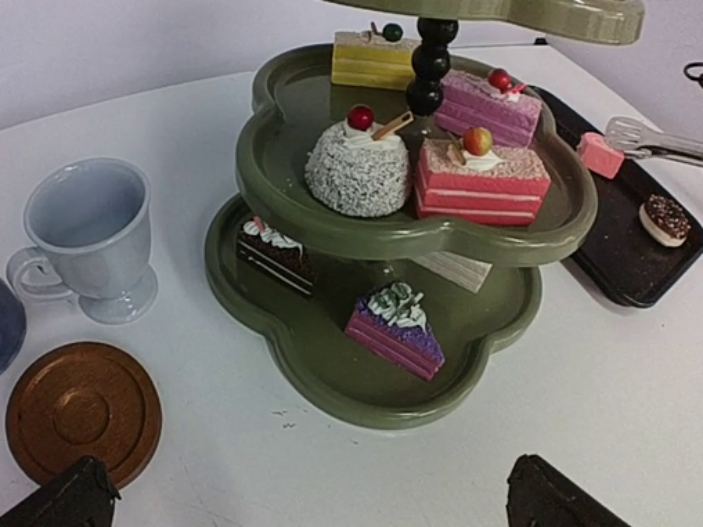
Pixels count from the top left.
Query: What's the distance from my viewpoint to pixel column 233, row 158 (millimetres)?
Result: Approximately 453 mm.
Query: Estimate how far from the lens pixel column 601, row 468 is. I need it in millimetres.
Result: Approximately 302 mm.
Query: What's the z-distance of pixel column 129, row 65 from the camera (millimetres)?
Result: Approximately 500 mm.
